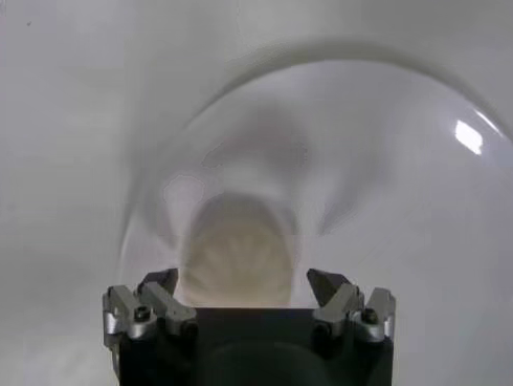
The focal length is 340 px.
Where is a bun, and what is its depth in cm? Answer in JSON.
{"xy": [237, 252], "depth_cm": 25.9}
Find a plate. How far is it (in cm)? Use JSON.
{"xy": [435, 188], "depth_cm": 26.0}
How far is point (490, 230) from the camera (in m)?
0.264
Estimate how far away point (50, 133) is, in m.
0.249
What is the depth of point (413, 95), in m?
0.247
